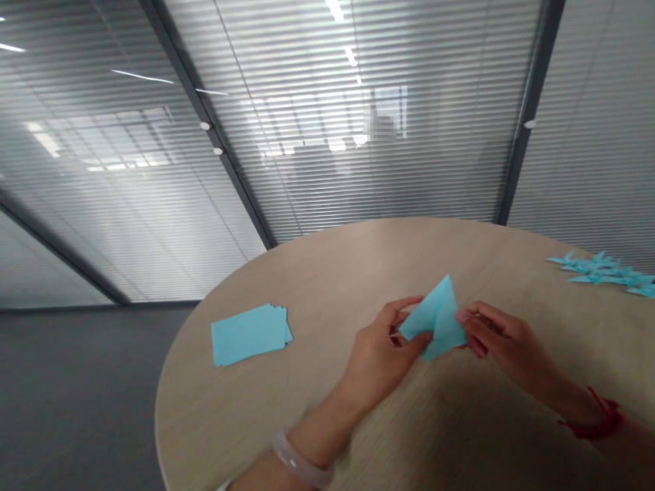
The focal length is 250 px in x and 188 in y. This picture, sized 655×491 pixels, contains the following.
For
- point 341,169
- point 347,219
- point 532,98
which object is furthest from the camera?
point 341,169

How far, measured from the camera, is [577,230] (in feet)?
3.05

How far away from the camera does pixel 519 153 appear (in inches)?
31.15

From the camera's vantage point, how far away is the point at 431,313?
26.6 cm

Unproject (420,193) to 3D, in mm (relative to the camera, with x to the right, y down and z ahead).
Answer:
(656, -486, 1643)

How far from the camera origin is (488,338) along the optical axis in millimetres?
225

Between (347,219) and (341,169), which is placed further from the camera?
(341,169)

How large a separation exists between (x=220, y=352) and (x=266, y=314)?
0.10 metres

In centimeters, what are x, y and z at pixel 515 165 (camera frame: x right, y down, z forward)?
(72.0, -41.1, 82.6)

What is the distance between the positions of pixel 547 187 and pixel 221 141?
127.8 cm

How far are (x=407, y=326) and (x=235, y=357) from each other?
0.27 m

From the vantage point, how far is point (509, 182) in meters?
0.87

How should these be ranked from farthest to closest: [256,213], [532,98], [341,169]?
[341,169], [256,213], [532,98]

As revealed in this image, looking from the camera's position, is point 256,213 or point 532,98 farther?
point 256,213

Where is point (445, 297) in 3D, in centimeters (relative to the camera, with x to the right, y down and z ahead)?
(13.4, 7.9, 26.3)

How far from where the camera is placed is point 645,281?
1.118 ft

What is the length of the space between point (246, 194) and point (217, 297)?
669 mm

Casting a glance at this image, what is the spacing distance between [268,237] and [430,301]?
1.06m

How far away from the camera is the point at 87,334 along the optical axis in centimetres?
148.2

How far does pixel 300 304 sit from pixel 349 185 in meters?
1.70

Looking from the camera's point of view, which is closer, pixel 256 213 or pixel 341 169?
pixel 256 213

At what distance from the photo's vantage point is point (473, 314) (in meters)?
0.25

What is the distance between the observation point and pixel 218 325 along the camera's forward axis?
47.6cm
